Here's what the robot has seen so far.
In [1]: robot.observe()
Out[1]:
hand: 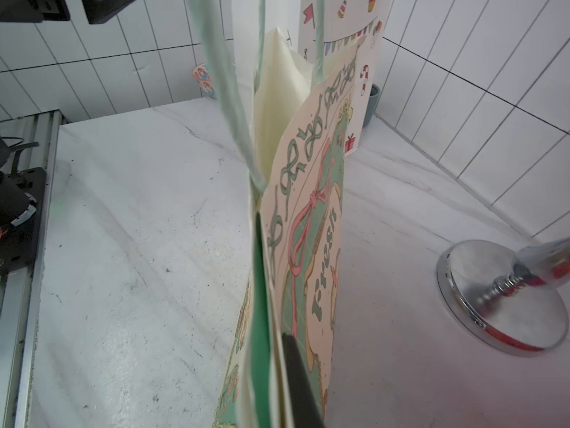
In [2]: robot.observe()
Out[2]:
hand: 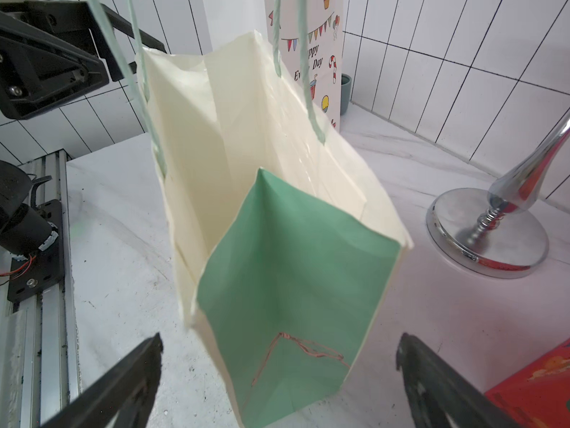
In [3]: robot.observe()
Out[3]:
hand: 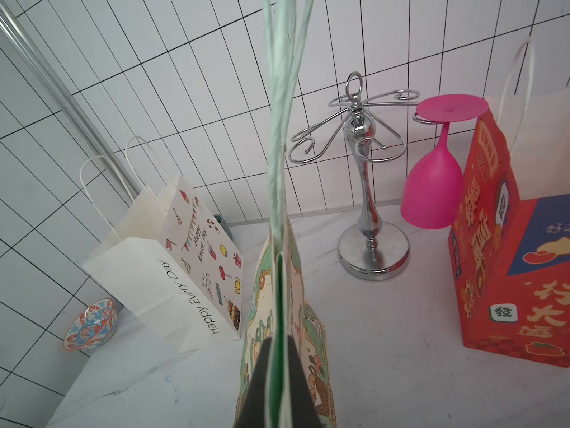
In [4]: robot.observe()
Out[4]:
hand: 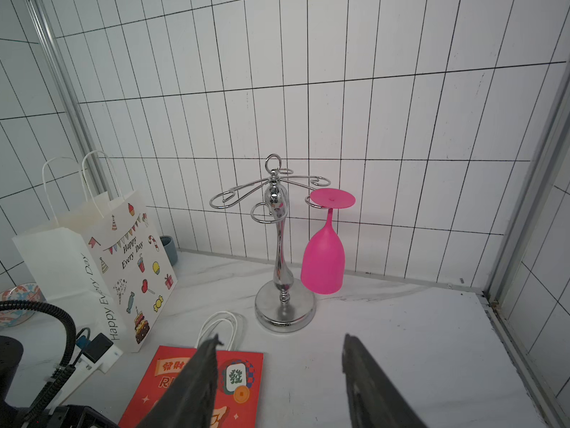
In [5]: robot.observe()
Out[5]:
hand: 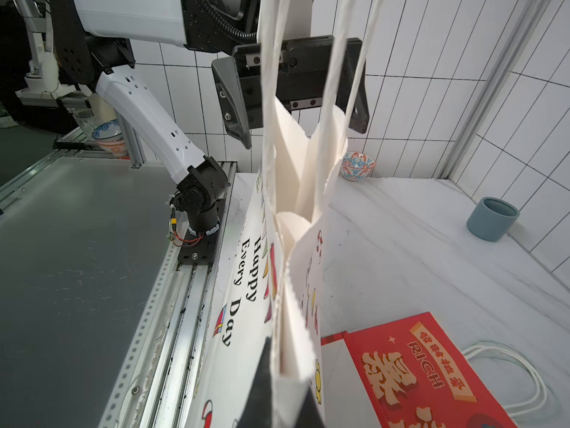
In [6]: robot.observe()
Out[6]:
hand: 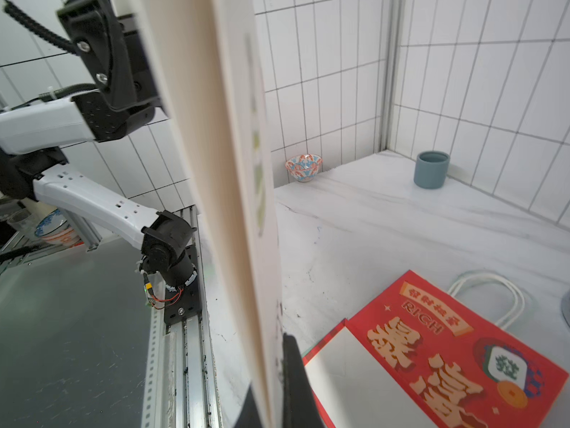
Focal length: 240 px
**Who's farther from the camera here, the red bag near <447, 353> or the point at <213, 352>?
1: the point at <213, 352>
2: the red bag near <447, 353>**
1

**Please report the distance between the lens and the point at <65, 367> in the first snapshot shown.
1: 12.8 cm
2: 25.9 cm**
2

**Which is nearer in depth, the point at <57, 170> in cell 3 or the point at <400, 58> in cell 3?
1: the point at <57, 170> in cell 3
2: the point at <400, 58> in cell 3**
2

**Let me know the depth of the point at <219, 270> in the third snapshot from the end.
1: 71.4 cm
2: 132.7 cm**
1

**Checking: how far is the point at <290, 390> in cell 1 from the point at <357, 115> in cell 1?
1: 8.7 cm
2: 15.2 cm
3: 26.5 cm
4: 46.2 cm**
4

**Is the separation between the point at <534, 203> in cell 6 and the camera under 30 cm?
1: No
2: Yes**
1

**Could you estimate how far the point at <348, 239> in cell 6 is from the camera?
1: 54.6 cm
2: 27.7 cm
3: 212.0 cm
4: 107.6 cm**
1

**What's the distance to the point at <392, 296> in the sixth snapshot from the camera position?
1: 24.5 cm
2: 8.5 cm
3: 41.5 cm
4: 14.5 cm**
3

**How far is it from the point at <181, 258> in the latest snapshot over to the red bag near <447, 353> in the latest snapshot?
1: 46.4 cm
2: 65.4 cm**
1

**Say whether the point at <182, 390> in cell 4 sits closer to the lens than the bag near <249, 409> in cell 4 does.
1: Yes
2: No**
1

